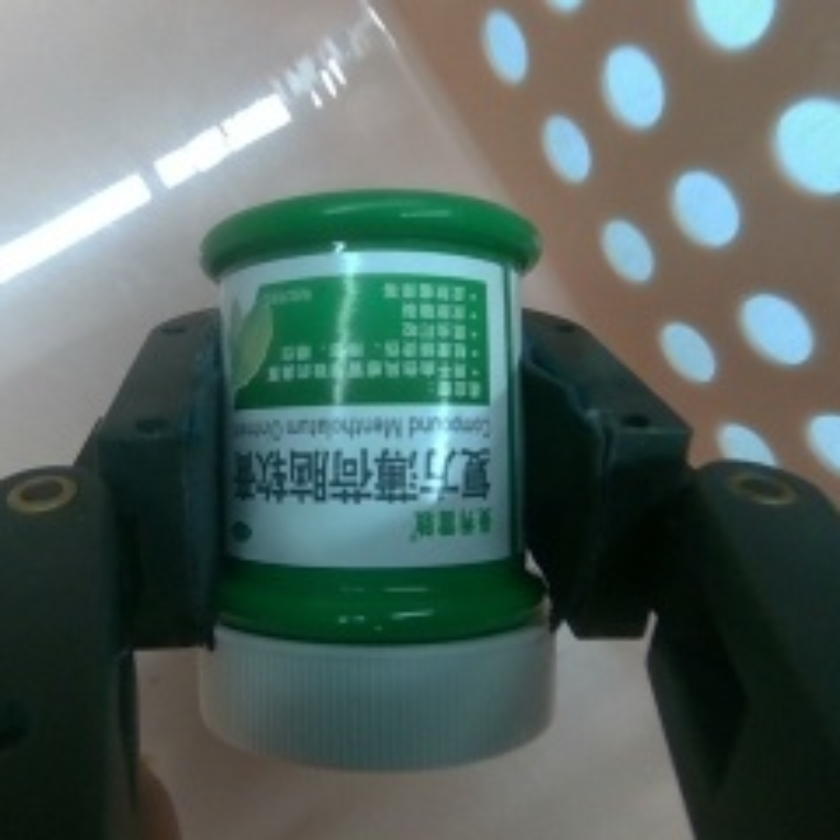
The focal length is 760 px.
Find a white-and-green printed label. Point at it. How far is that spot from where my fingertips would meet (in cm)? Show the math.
Where the fingertips would meet: pixel (356, 388), depth: about 10.8 cm
White-and-green printed label: pixel (369, 337), depth: about 7.4 cm
Ahead = object depth - fingertip depth = 7.4 - 10.8 = -3.4 cm
Right of the fingertips: about 0.0 cm
Down from the fingertips: about -0.4 cm
Straight-line distance = sqrt(ahead^2 + right^2 + down^2) = sqrt((-3.4)^2 + 0.0^2 + (-0.4)^2) = 3.4 cm
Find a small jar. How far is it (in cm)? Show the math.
Pixel: (376, 670)
Edges: (376, 190), (376, 768)
Size in the image = 768 - 190 = 578 px
Real size: about 5.7 cm
Distance from the camera = focal length * real size / size in the image = 760 * 5.7 / 578 = 7.5 cm
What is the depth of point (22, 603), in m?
0.060
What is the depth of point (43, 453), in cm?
10.9
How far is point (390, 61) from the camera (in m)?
0.117
